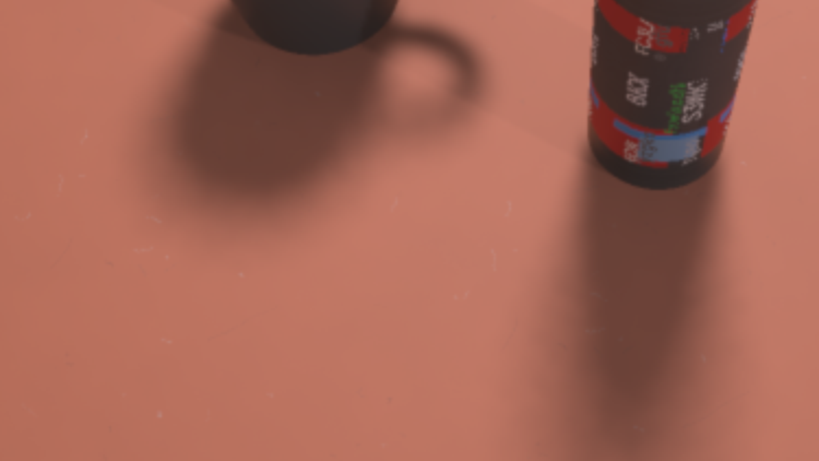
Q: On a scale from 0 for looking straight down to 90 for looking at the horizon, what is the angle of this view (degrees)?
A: 29
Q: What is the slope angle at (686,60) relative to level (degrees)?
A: 90
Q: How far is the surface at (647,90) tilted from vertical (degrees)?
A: 0
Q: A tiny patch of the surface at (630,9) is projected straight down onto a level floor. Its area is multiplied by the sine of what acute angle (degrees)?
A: 1
